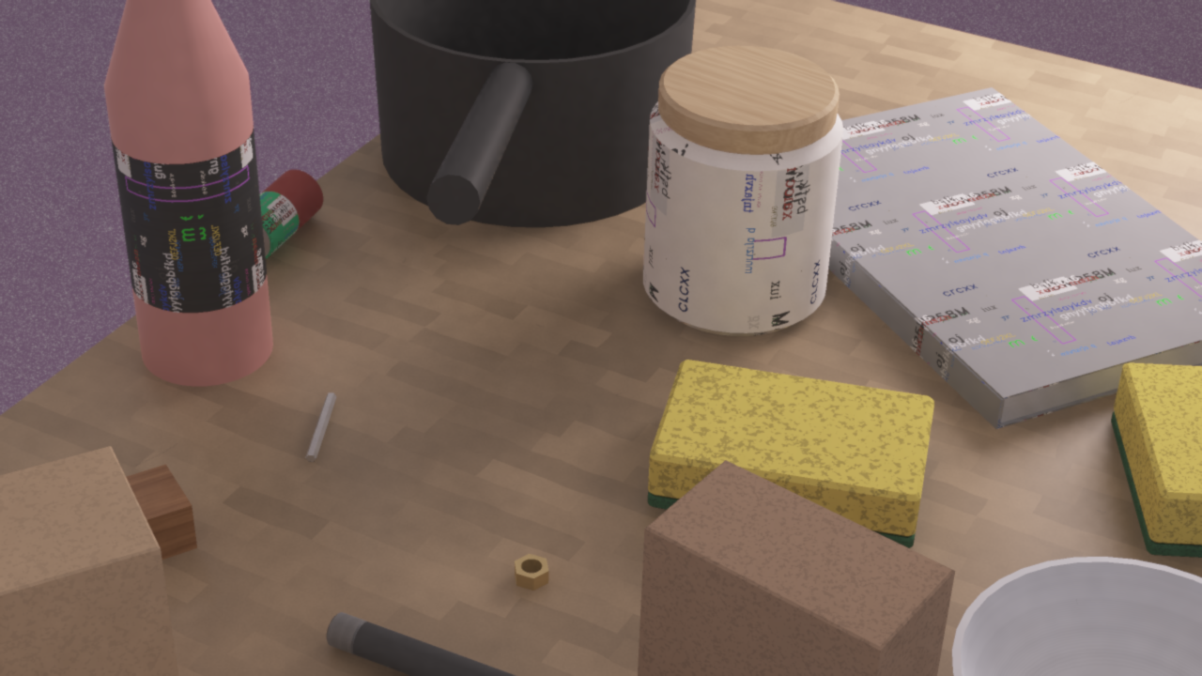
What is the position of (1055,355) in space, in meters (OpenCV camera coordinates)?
(0.206, 0.008, 0.865)

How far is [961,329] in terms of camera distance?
34.67 inches

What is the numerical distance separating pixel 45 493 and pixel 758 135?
0.35 metres

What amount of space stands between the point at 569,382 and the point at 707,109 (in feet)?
0.45

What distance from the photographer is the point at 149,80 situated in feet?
2.55

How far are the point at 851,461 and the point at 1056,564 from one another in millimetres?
97

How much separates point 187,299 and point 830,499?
29.2cm

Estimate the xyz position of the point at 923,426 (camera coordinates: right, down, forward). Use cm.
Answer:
(13.6, 3.7, 80.1)

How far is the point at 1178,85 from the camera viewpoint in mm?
1126

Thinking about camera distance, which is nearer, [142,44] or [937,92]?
[142,44]

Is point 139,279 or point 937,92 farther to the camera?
point 937,92

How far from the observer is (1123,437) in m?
0.83

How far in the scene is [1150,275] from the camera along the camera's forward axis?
0.92m

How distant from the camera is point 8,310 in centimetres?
235.8

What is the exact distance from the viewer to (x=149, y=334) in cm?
85.2

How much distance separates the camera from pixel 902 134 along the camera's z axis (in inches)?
40.65

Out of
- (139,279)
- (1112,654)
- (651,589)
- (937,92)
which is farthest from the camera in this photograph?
(937,92)

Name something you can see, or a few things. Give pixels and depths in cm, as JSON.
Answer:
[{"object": "book", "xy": [1009, 256], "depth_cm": 93.3}]
